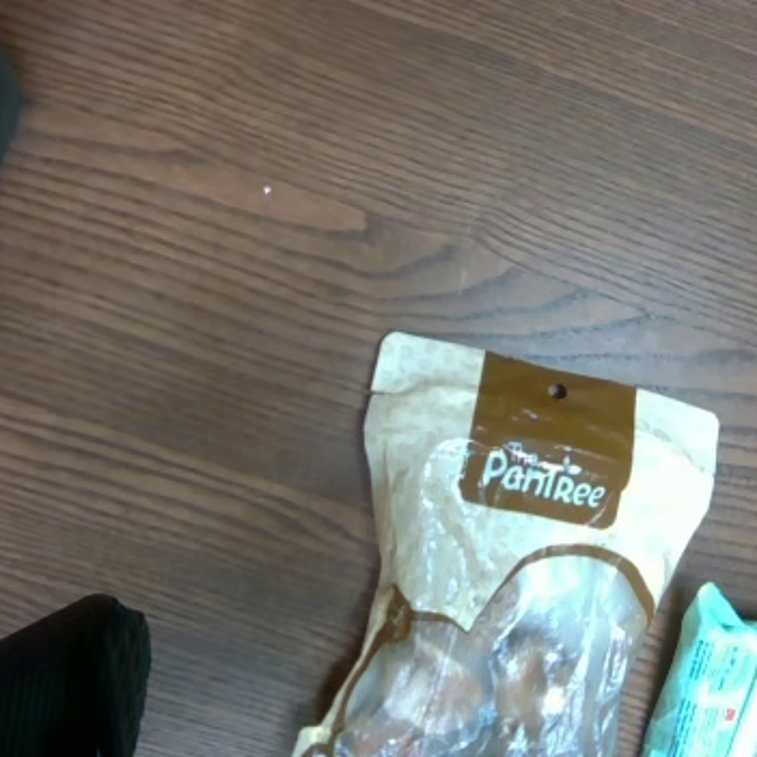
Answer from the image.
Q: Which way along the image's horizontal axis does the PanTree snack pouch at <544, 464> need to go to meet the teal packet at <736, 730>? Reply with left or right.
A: right
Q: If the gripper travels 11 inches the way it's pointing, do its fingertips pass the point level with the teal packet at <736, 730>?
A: yes
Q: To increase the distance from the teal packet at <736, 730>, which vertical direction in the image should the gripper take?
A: up
